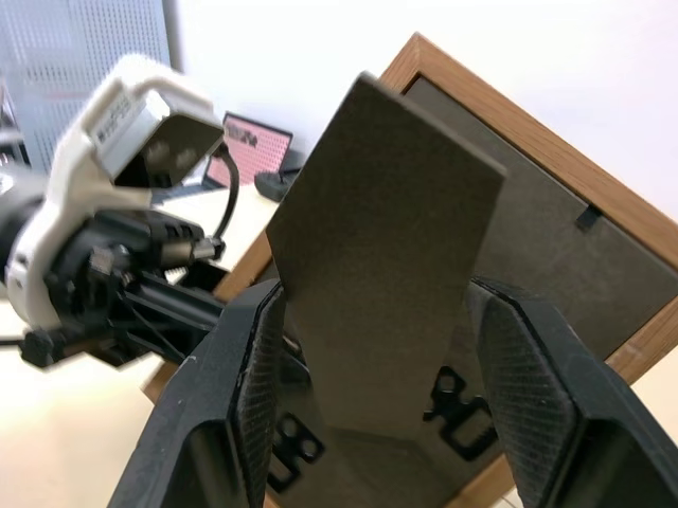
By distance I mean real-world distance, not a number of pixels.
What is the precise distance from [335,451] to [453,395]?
0.049 m

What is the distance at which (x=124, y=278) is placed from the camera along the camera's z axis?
0.471ft

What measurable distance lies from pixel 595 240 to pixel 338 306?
78mm

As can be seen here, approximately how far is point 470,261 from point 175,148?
111 millimetres

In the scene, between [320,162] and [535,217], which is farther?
[535,217]

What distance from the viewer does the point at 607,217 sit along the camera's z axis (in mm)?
118

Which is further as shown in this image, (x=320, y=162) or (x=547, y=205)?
(x=547, y=205)

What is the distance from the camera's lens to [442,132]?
111 mm

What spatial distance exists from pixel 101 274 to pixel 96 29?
3.422 feet

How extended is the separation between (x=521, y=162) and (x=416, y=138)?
3.2cm

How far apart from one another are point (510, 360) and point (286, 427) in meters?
0.102

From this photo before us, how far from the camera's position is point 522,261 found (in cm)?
12.2

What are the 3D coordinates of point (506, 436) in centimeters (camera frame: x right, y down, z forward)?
(3.3, 3.5, 7.9)

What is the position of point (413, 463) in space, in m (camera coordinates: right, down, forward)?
(0.028, 0.073, 0.145)

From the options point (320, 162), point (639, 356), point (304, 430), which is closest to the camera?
point (320, 162)

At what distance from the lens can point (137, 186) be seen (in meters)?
0.153

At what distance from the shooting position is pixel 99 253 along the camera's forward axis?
14.4cm

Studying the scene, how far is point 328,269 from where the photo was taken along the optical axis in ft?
0.327

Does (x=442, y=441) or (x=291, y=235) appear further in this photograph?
(x=442, y=441)

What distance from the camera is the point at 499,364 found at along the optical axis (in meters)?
0.083

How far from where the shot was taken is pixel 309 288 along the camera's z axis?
0.104 m

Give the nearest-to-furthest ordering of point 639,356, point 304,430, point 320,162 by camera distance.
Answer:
point 320,162
point 639,356
point 304,430

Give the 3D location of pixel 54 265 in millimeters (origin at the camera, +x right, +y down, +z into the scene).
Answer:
(-99, 4, 147)
